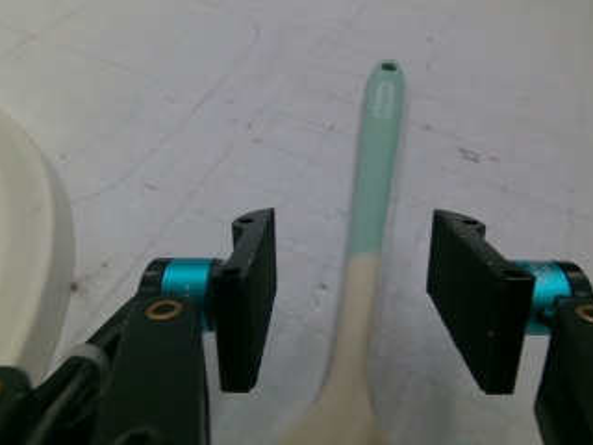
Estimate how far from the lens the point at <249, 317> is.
2.9 inches
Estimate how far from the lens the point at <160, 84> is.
7.1 inches
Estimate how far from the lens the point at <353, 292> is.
4.7 inches
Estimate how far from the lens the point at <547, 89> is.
7.2 inches
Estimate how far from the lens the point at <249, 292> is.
2.9 inches
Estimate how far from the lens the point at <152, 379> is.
2.1 inches
